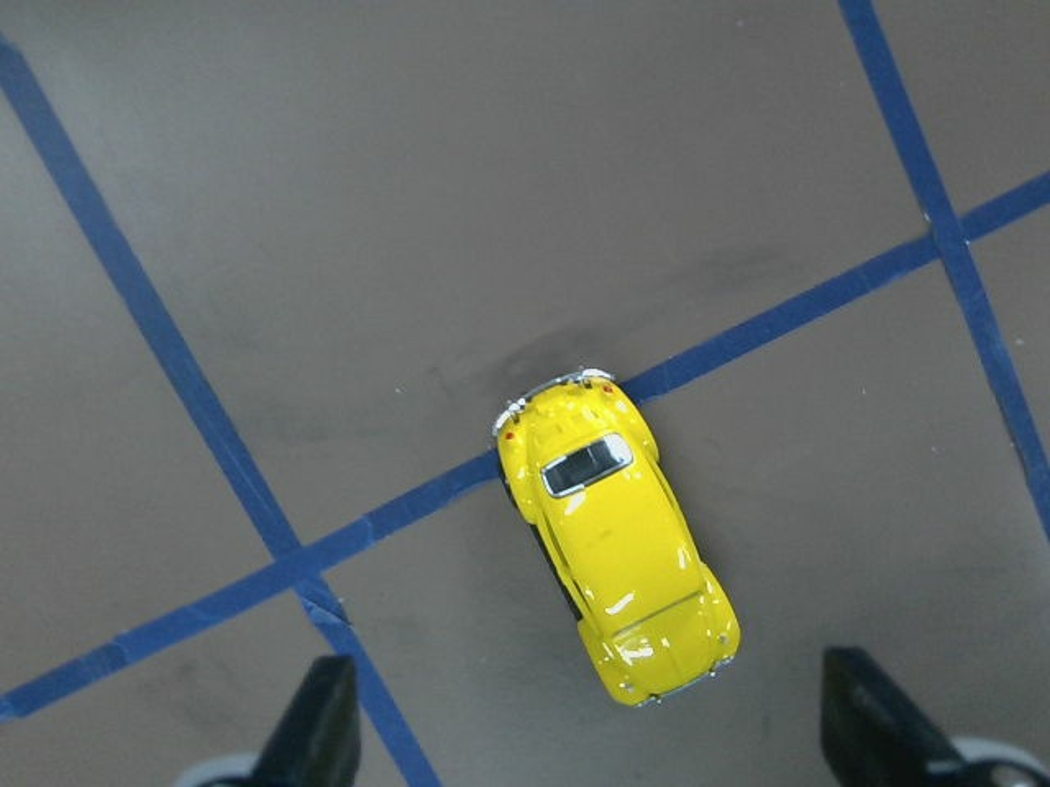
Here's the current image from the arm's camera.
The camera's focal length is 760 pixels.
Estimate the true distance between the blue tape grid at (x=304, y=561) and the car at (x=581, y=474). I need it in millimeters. Straight line: 97 millimeters.
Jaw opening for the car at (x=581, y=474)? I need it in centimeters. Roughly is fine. Looks like 4 centimeters.
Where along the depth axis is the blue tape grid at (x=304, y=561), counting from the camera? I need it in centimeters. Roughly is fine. It's about 25 centimeters away.
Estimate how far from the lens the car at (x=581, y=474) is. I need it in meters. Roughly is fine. Maybe 0.22 meters.
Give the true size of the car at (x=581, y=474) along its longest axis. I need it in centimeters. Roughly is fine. It's about 11 centimeters long.
